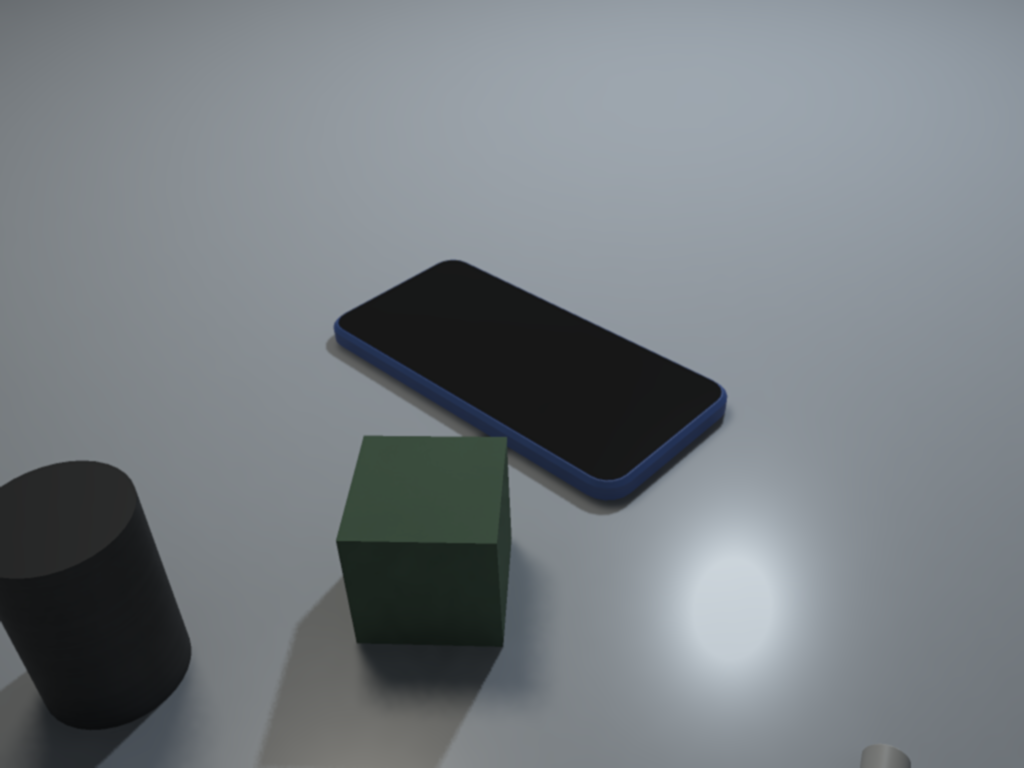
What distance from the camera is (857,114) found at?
540mm

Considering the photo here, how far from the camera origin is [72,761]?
0.25 m

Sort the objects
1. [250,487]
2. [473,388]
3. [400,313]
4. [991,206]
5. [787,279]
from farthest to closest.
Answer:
[991,206], [787,279], [400,313], [473,388], [250,487]

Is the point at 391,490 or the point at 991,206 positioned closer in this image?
the point at 391,490

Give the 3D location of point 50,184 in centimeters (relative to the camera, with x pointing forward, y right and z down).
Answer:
(50.6, -23.3, -10.1)

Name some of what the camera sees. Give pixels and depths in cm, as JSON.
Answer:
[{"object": "cylinder", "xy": [88, 595], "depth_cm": 22.8}, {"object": "block", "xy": [428, 541], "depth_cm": 24.7}]

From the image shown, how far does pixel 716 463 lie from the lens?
1.064 feet

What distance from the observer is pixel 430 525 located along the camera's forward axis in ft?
0.82

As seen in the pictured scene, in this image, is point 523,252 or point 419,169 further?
point 419,169

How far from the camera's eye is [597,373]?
1.152ft

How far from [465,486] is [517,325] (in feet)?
0.41

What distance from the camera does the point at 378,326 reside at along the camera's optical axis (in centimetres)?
37.9

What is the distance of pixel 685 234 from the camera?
0.44m

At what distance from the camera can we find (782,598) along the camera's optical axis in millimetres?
279

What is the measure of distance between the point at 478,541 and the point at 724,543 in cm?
8.8

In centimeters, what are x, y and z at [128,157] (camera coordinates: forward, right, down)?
(52.9, -20.2, -12.0)

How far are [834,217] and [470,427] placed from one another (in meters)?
0.21

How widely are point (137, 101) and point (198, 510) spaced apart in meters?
0.36
